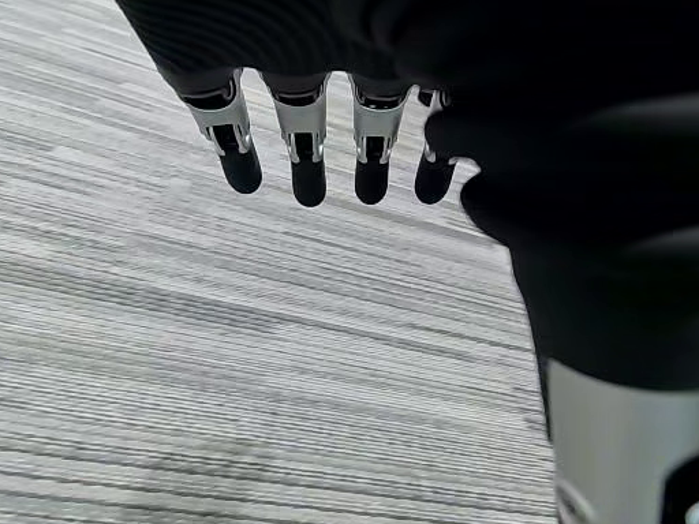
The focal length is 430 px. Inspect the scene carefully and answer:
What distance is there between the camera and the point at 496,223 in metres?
0.070

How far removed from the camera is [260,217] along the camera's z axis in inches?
25.03

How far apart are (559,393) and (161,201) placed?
58.6 cm

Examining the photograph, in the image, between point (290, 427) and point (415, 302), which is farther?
point (415, 302)

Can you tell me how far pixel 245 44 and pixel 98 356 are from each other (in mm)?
357

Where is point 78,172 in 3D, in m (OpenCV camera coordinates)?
(-0.353, -0.116, 0.552)

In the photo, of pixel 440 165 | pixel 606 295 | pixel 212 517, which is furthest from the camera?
pixel 212 517

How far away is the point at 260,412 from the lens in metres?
0.376

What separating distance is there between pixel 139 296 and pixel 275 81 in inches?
14.81

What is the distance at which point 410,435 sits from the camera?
42.2 centimetres

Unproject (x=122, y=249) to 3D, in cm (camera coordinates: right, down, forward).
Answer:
(-25.5, -1.4, 47.2)

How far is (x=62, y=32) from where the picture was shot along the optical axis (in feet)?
2.937

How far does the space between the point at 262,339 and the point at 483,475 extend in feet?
0.854

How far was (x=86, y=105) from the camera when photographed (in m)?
0.698

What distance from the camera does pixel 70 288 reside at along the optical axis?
0.402m

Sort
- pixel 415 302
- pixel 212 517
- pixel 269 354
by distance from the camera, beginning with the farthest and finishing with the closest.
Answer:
pixel 415 302 → pixel 269 354 → pixel 212 517

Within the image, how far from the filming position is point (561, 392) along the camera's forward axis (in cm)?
7.7

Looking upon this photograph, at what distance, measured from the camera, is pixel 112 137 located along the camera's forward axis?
657mm

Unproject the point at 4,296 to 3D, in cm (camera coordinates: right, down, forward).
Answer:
(-30.5, 3.1, 36.7)

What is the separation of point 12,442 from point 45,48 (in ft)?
2.682

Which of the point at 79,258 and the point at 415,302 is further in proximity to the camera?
the point at 415,302

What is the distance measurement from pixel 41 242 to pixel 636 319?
518 millimetres

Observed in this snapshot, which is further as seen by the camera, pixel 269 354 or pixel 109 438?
pixel 269 354
